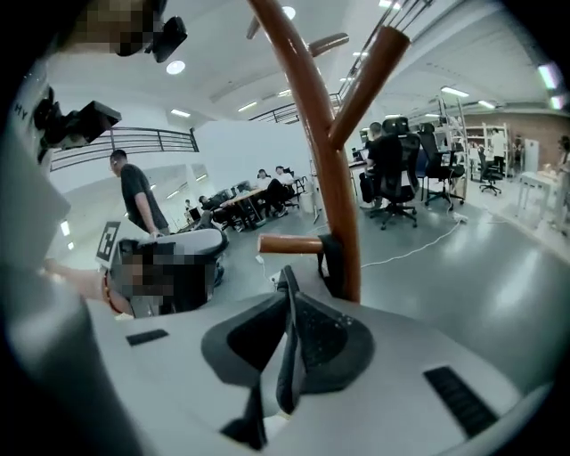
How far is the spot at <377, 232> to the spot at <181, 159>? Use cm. Approximately 542.2 centimetres
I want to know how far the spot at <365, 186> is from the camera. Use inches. Approximately 79.0 inches
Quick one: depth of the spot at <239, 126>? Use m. Approximately 3.822 metres
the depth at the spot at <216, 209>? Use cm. Approximately 304.8 centimetres
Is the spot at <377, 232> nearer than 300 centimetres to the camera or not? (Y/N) Y
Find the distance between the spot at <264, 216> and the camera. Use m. Approximately 3.408 metres
